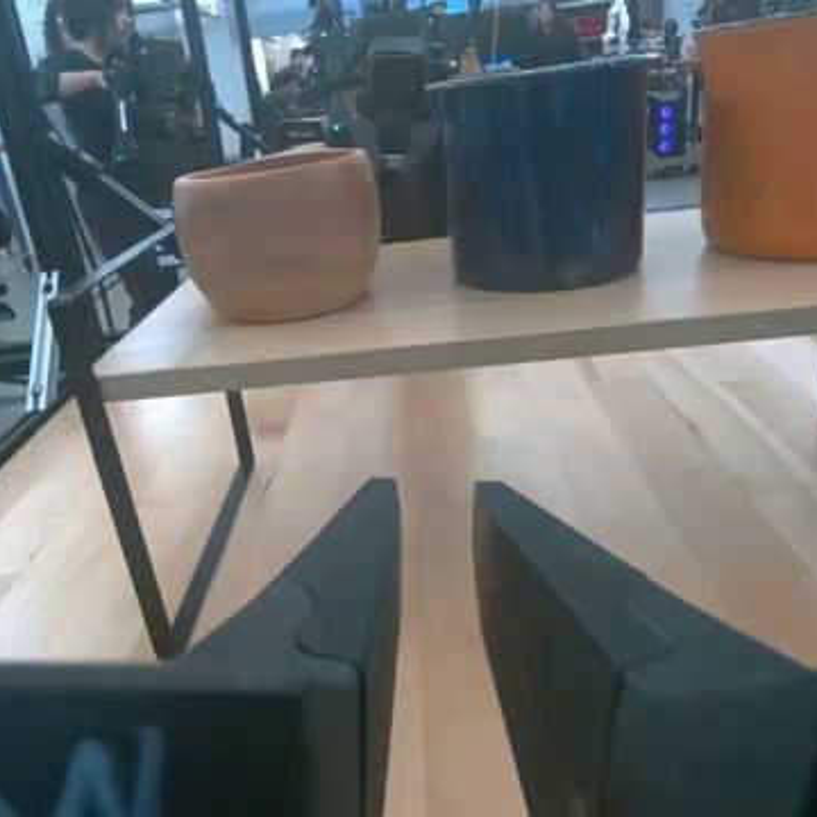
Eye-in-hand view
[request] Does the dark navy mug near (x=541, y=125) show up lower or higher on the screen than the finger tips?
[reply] In the photo, the dark navy mug near (x=541, y=125) appears higher than the finger tips.
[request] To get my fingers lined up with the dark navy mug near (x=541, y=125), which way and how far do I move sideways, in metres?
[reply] Around 0.065 m right.
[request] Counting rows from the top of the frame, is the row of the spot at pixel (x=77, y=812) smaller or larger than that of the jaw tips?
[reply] The row number is larger for the spot at pixel (x=77, y=812).
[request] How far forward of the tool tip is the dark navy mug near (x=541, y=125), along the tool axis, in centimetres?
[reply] Estimated 22.2 cm.
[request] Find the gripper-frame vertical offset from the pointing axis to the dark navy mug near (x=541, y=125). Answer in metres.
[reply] Move the gripper 0.058 m up.
